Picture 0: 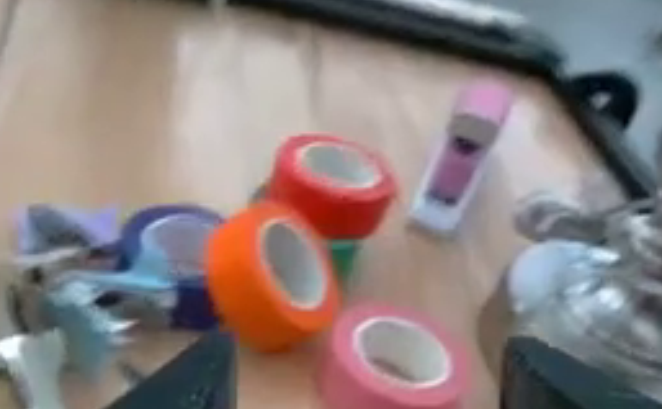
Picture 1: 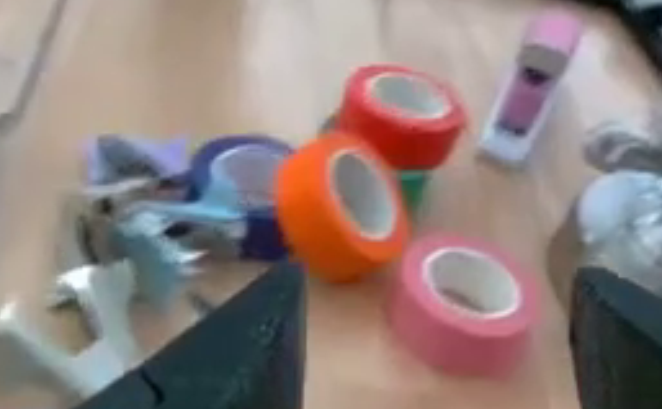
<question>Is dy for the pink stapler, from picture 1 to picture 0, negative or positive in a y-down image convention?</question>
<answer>positive</answer>
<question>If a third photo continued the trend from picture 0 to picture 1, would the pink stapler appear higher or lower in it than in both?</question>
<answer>higher</answer>
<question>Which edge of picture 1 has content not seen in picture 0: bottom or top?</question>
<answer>bottom</answer>
